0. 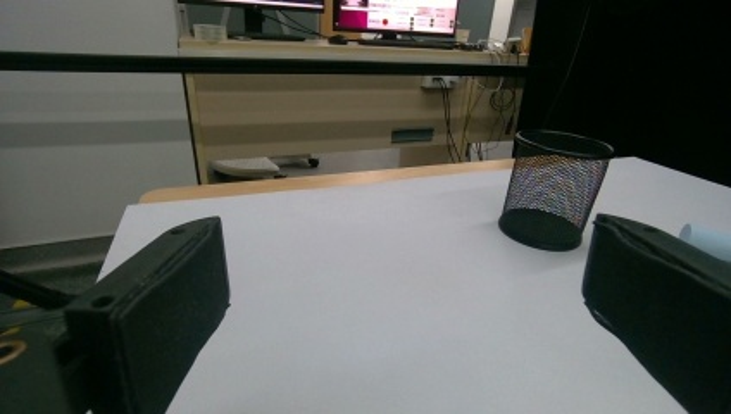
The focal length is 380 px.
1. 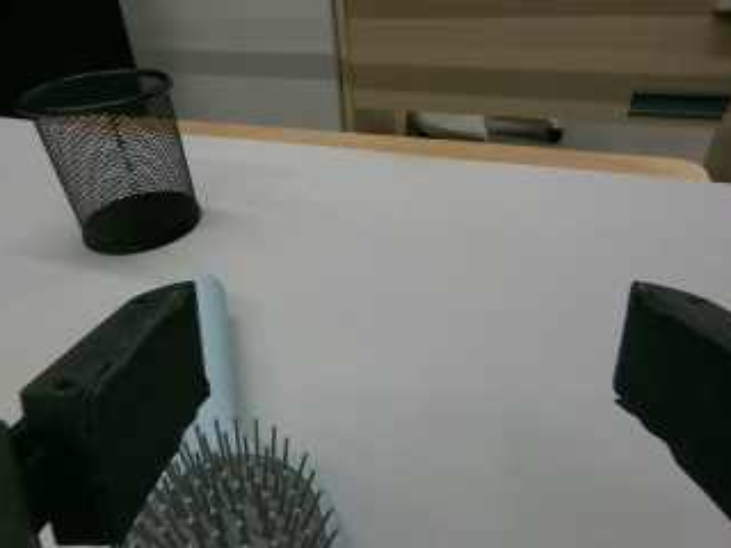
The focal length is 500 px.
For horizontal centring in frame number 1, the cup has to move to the right.
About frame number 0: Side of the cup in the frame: right.
